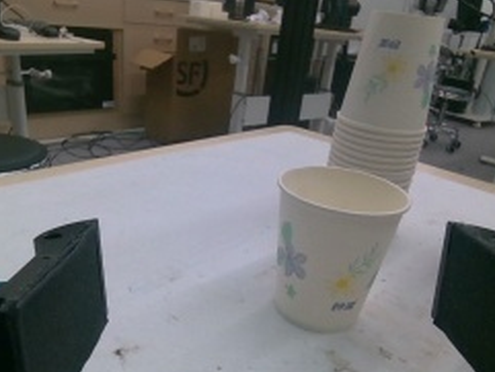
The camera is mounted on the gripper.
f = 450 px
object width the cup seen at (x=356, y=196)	57 millimeters.
